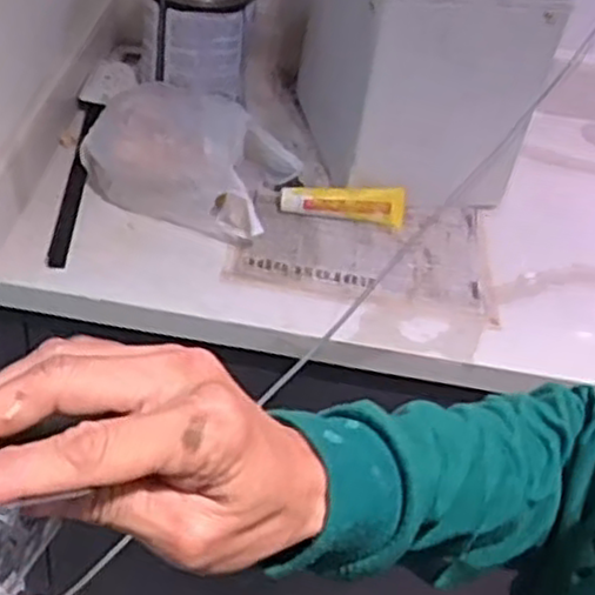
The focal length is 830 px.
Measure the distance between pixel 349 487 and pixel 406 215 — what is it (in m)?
0.792

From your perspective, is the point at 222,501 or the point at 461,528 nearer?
the point at 222,501

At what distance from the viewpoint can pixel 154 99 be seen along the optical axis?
1064mm

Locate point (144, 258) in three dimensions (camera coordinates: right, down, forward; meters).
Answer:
(-0.185, -0.047, 0.994)

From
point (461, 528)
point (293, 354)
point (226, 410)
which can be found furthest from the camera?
point (293, 354)

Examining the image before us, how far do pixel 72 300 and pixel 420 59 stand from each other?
493mm

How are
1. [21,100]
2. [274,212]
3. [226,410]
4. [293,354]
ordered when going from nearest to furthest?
[226,410], [293,354], [274,212], [21,100]

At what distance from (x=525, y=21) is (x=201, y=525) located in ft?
2.756

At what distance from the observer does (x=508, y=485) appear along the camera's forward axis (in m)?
0.420

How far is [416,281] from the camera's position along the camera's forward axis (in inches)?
39.81

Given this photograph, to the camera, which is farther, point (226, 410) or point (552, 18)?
point (552, 18)

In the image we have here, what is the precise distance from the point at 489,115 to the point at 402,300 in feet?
0.878

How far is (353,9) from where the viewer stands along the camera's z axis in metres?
0.925

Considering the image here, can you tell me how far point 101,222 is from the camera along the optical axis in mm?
1033

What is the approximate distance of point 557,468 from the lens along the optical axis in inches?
17.23

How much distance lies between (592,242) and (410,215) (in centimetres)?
25.0

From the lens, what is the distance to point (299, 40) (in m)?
1.236

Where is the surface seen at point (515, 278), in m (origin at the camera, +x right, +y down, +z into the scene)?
(0.270, -0.025, 1.050)

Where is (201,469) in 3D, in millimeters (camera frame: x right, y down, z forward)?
(-32, 58, 283)

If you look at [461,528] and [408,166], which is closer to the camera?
[461,528]

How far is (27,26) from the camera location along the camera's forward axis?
1.129 metres

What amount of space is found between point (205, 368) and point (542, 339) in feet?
2.465

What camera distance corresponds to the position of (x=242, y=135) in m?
1.038
